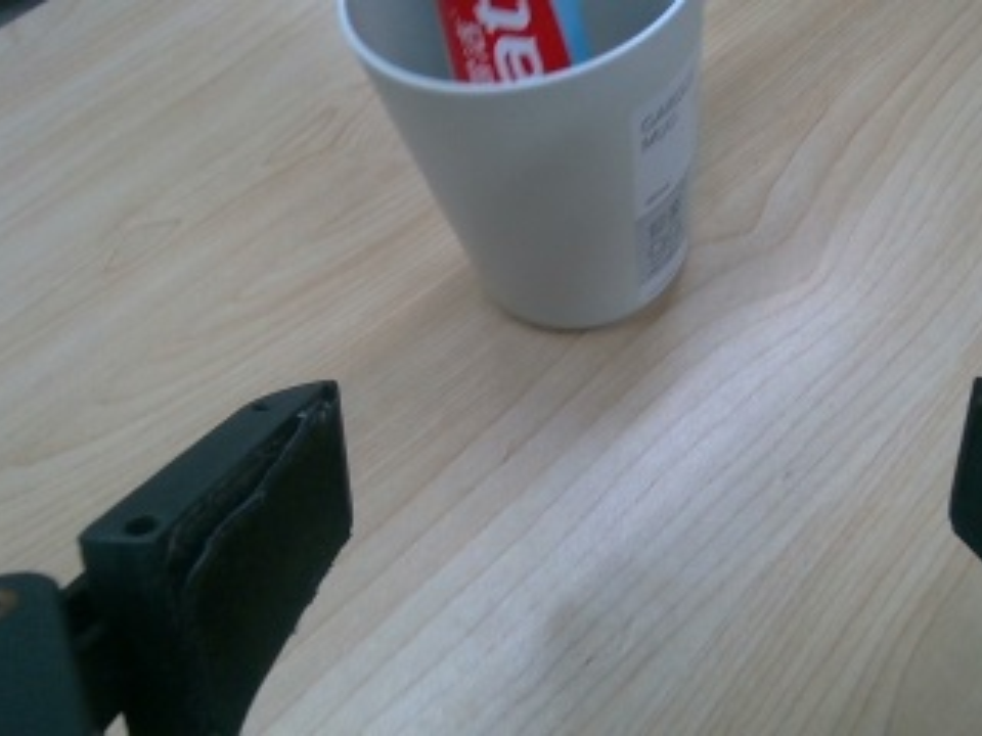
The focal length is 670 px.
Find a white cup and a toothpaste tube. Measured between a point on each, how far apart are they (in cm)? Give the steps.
White cup: pixel (550, 154), depth: about 13.1 cm
Toothpaste tube: pixel (517, 38), depth: about 13.5 cm
Gap in the image plane: about 2.6 cm
Depth gap = 13.5 - 13.1 = 0.4 cm
Distance = sqrt(gap in the image plane^2 + depth gap^2) = sqrt(2.6^2 + 0.4^2) = 2.6 cm
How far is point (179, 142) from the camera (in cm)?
27.0
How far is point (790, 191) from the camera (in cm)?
21.9
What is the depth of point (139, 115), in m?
0.281
